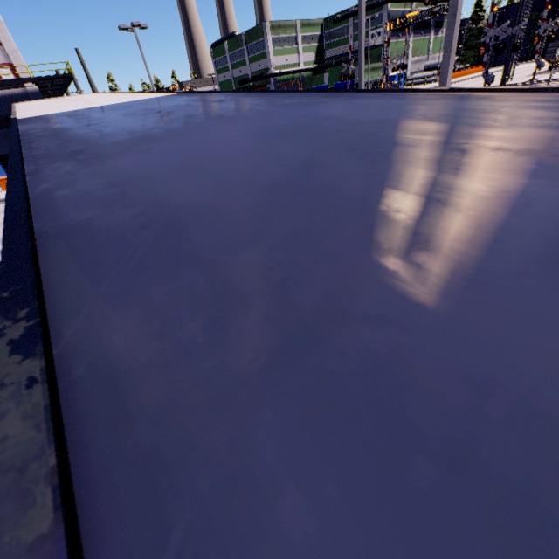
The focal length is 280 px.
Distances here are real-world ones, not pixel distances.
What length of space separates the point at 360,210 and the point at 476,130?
89 cm

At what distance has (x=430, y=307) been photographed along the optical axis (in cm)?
41

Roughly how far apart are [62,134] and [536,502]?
3.15 m

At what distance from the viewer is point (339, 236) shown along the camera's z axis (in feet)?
1.94

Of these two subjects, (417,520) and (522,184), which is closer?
(417,520)

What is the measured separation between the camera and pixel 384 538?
8.7 inches

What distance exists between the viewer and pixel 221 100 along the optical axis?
128 inches

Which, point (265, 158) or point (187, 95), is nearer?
point (265, 158)

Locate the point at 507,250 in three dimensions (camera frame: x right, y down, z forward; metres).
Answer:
(0.41, -0.05, 0.50)

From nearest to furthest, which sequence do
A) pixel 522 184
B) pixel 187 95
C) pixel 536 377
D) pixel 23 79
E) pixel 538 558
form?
pixel 538 558
pixel 536 377
pixel 522 184
pixel 187 95
pixel 23 79

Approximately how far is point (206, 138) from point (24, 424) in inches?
62.6

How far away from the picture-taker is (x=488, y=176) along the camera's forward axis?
76 centimetres

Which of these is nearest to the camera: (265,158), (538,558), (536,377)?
(538,558)

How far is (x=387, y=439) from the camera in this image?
0.28 m

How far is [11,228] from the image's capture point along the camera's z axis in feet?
2.43

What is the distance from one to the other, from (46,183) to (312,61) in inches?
3143

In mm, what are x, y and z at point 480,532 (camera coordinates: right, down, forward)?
(157, 197, 218)

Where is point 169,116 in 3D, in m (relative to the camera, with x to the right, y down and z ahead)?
(-1.00, -1.48, 2.54)

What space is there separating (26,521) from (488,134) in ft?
5.05

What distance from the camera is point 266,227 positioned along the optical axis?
0.65 m

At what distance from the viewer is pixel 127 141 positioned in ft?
5.67

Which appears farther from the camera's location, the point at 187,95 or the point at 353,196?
the point at 187,95

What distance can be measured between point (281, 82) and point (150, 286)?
74.1 m
